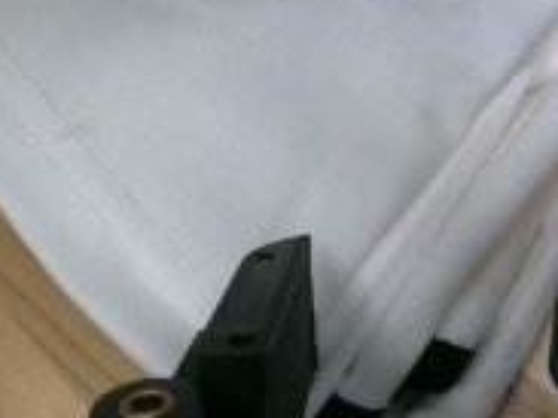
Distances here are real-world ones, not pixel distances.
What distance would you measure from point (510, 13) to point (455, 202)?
65 mm

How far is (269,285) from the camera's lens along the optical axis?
0.278 feet

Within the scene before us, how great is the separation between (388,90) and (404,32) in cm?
2.1

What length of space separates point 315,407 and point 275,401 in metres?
0.024

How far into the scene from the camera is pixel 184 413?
2.61 inches

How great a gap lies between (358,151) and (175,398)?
0.074 meters

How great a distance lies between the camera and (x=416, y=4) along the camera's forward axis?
0.161 m

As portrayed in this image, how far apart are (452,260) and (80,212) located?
0.075m

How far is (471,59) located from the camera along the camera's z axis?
0.470 feet

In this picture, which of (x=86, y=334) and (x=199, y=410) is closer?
(x=199, y=410)

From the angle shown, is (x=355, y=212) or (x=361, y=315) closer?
(x=361, y=315)

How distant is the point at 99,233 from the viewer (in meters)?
0.132

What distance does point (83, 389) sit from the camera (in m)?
0.130

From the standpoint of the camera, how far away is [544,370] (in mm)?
96

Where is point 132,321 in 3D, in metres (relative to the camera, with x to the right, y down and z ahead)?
(-0.025, 0.020, 0.117)

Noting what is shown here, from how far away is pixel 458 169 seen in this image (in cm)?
12.0

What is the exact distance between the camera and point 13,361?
0.451 ft

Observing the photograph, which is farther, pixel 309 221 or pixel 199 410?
pixel 309 221

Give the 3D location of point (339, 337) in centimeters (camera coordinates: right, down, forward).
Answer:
(0.9, 1.9, 9.8)

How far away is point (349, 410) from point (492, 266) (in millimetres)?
33

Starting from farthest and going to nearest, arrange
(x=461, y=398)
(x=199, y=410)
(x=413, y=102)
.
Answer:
(x=413, y=102)
(x=461, y=398)
(x=199, y=410)

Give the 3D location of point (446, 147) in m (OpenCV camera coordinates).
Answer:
(0.033, -0.012, 0.127)

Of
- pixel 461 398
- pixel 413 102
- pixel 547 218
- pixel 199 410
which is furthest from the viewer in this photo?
pixel 413 102
